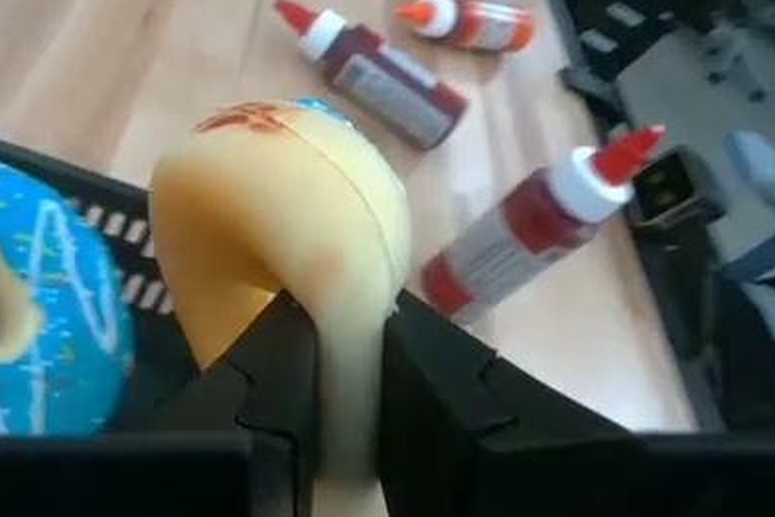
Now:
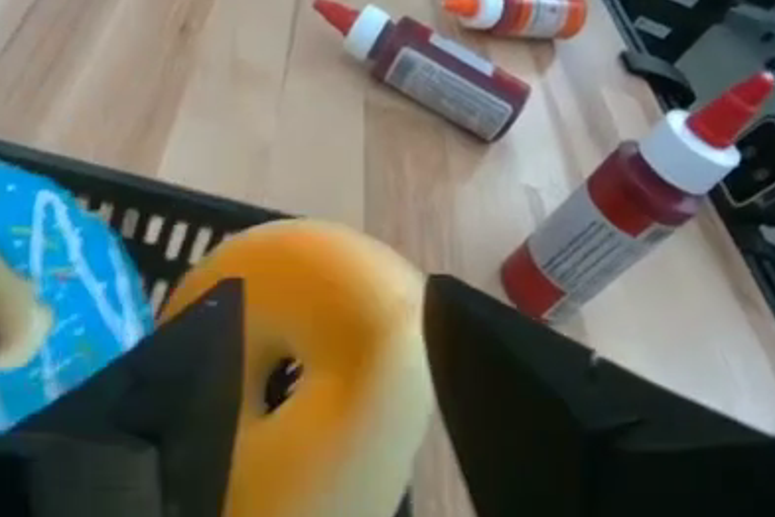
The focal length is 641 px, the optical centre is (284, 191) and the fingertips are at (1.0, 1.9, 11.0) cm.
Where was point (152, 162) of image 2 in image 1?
[109, 152]
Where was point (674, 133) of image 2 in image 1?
[576, 170]
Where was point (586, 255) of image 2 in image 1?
[495, 266]
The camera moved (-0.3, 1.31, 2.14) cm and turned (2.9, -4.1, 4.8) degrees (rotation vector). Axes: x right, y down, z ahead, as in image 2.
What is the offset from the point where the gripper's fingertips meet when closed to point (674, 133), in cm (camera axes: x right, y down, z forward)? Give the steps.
Same point in image 1: (576, 170)
Lens distortion: small
Without the rotation = (576, 170) rotated by (-2.9, 4.1, -4.8) degrees = (631, 175)
Shift in x = 631 - 674 = -43 px
Pixels from centre = 631 - 284 = 347 px
Depth = (focal length · move right - pixels from centre · move ahead) / shift = (641 · (-0.3) - 347 · 2.14) / (-43) = (-192.3 - 742.58) / (-43) = -934.88 / (-43) = 21.7 cm
Right of the camera ≈ 13.4 cm
Down from the camera ≈ -2.0 cm
From the fingertips = (right, down, depth) - fingertips = (13.4, -2.0, 21.7) - (1.0, 1.9, 11.0) = (12.4, -3.9, 10.7) cm
Between the fingers? no
